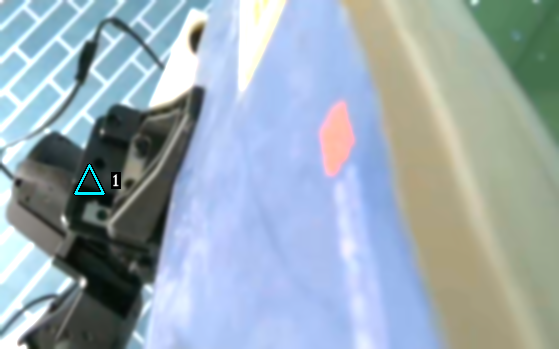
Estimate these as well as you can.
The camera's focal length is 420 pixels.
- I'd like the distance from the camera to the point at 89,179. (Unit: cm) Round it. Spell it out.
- nineteen centimetres
